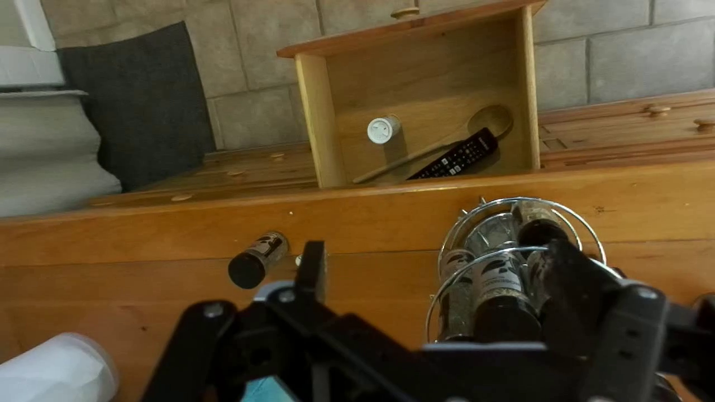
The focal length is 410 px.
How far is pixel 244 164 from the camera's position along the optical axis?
3.838 feet

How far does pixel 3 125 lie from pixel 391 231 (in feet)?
4.067

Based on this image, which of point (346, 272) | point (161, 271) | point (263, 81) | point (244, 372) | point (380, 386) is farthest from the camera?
point (263, 81)

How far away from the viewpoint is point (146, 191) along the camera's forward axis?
979 millimetres

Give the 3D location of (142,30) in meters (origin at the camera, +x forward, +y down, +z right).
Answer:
(1.413, -0.597, -0.749)

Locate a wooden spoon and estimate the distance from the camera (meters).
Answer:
(491,120), 0.688 meters

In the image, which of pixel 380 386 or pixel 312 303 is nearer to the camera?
pixel 380 386

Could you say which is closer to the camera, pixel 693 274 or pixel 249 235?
pixel 693 274

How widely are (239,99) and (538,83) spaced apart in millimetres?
964

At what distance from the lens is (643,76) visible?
114.3 centimetres

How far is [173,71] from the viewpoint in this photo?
4.680 feet

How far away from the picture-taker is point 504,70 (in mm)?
662

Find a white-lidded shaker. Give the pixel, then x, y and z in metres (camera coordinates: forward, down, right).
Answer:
[384,128], at (0.654, -0.121, 0.040)

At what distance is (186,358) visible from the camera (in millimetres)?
92

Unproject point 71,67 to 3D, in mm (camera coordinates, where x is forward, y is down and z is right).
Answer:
(1526, -510, -1071)

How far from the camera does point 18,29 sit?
4.605 feet

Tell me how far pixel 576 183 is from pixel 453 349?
42.6 cm

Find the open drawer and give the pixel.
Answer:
[418,30]

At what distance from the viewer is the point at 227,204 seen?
0.586m

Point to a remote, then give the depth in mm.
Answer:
(463,153), 691 mm

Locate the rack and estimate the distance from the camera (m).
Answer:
(520, 199), 0.464 m

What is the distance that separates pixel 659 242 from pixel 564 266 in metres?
0.410
